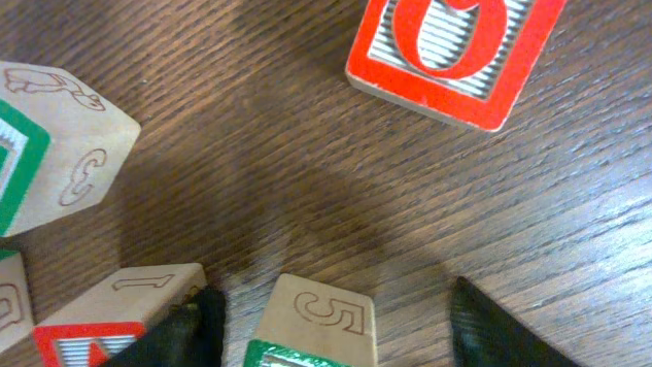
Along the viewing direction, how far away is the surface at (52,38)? 99 millimeters or so.
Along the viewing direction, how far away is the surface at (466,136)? 93 millimeters or so.
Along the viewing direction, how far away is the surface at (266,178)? 100 millimeters or so.
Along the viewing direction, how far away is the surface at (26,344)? 123 millimeters or so.
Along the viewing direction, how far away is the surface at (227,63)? 95 millimeters or so.
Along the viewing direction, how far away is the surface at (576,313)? 98 millimeters or so.
